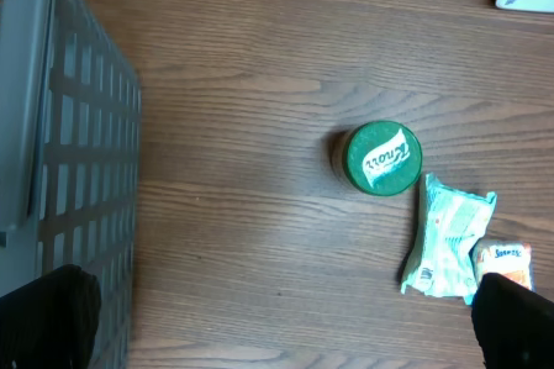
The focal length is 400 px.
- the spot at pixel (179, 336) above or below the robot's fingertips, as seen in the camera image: below
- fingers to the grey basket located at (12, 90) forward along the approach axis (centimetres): 7.1
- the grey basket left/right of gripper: left
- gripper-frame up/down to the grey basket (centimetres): up: 2.6
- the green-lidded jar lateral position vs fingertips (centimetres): right: 8.0
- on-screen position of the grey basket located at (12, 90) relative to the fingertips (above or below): above
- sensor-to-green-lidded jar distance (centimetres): 33.6
